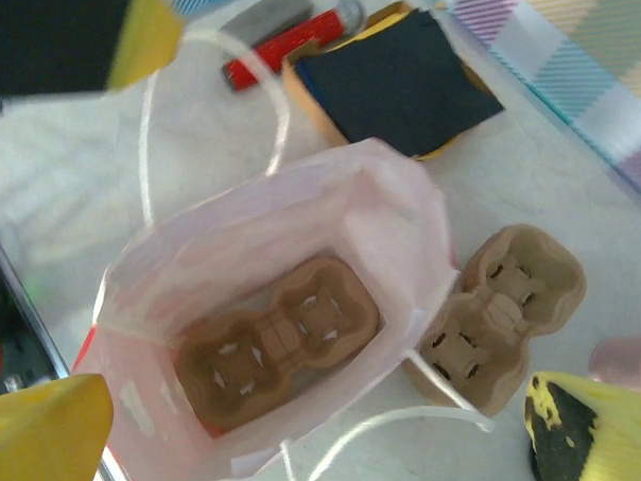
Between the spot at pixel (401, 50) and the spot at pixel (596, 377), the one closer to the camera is the spot at pixel (596, 377).
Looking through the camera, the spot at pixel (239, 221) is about 0.30 metres away.
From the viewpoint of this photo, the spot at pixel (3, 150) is 0.53 metres away.
